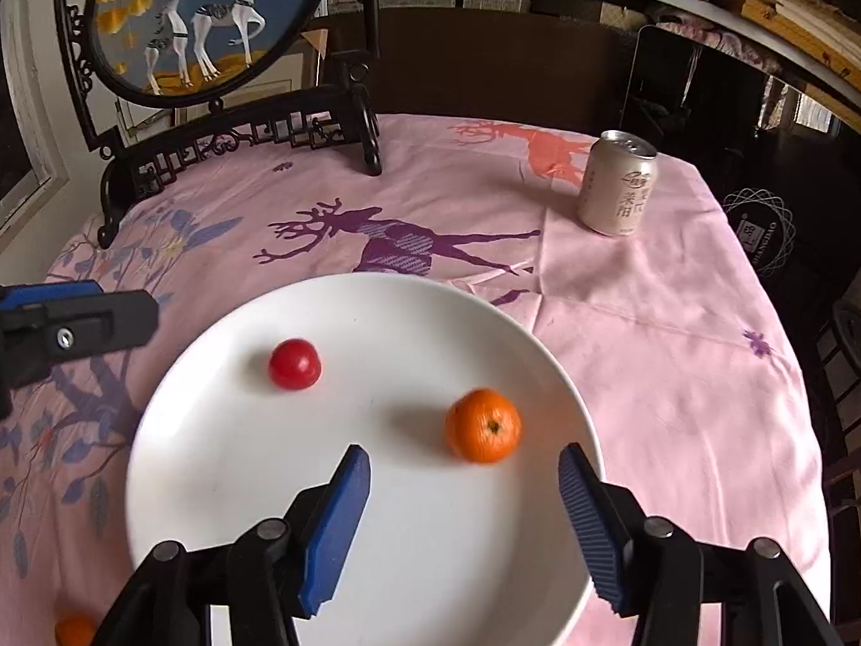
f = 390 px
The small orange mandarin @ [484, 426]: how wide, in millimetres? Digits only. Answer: 39
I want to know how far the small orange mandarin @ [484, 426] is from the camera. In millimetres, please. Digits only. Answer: 188
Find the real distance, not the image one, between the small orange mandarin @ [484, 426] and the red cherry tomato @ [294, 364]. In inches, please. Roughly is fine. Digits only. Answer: 4
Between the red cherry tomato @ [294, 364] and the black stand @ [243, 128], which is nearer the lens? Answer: red cherry tomato
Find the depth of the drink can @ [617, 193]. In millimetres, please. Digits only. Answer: 304
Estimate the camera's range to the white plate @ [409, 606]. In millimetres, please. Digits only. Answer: 157
